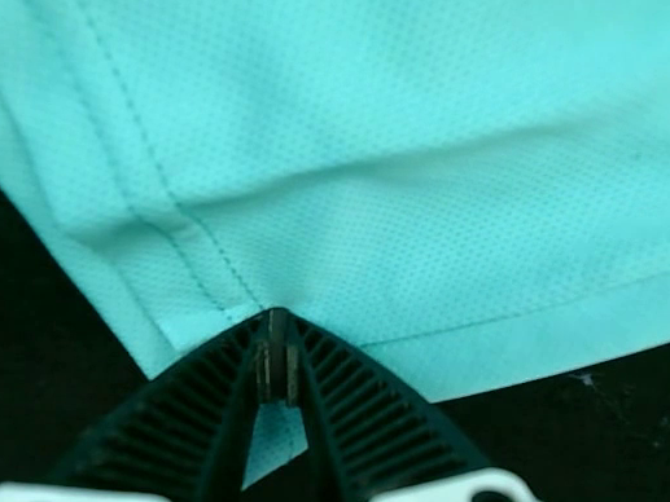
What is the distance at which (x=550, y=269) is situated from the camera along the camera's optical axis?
12.3 cm

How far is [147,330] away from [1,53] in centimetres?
6.1

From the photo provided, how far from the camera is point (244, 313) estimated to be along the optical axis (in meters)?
0.12

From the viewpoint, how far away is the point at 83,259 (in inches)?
4.90

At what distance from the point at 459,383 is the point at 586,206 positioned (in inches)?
1.83

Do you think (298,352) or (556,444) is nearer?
(298,352)

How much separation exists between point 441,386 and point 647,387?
6.2cm

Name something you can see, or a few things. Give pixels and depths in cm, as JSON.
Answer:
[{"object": "stitched hem", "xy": [175, 246], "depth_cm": 12.0}]

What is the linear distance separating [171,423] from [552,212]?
84 mm

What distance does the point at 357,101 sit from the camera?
0.360ft

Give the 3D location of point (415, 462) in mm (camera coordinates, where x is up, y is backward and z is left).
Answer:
(-31, -86, -12)

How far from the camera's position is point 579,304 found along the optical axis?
0.13m

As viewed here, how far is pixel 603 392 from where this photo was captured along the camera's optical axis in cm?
15.3

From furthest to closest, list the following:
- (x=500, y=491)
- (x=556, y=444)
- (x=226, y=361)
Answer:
(x=556, y=444), (x=226, y=361), (x=500, y=491)

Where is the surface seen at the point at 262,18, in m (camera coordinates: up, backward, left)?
(0.043, -0.106, 0.013)

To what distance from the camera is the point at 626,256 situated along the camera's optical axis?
0.404ft

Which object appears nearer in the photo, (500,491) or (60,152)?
(500,491)

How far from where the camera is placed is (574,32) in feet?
0.36
